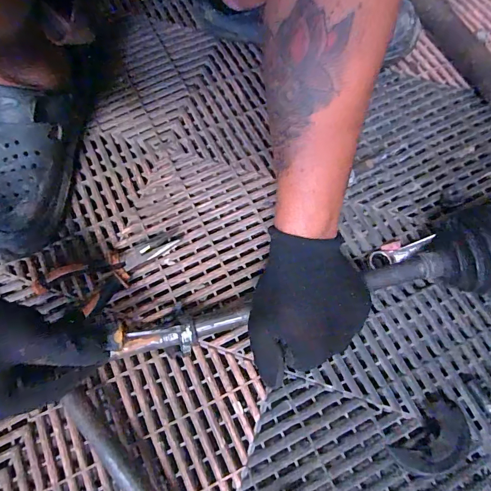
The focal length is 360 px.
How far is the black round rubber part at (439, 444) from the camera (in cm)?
32.1
